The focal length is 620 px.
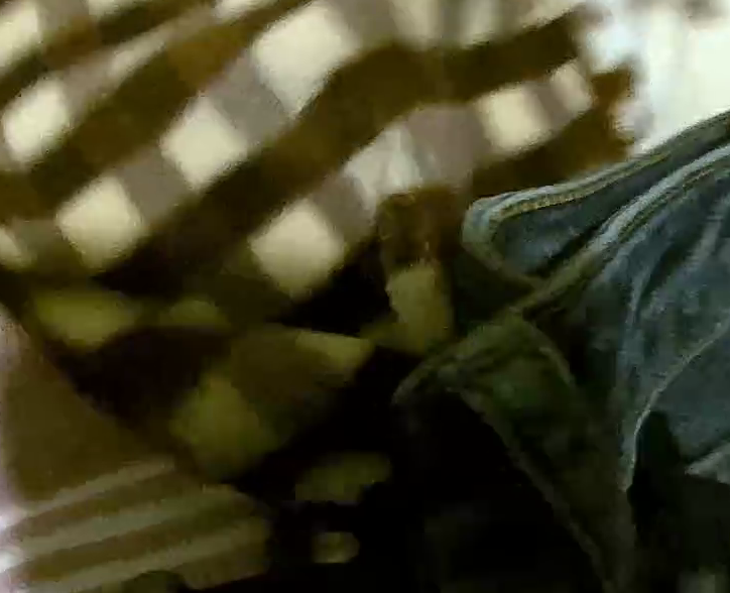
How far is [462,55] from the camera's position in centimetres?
13.2

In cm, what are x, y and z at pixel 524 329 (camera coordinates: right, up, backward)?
(2.6, -0.6, -9.9)

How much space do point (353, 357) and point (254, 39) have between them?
6.7cm

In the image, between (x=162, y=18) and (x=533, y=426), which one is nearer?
(x=533, y=426)

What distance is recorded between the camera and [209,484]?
4.62 inches

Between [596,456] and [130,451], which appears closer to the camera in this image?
[596,456]

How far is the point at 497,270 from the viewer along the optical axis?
0.350 feet

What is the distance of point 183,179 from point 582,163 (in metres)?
0.094

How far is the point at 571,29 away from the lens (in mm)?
151

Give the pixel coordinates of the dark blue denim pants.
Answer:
(700,307)

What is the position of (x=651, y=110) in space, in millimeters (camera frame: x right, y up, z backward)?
(80, 54, -157)

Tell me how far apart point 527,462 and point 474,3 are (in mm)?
105

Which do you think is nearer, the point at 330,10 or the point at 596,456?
the point at 596,456

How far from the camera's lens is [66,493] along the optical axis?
113 mm

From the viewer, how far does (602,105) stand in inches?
5.90

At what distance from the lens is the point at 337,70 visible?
118mm

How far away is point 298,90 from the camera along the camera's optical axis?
0.384 feet
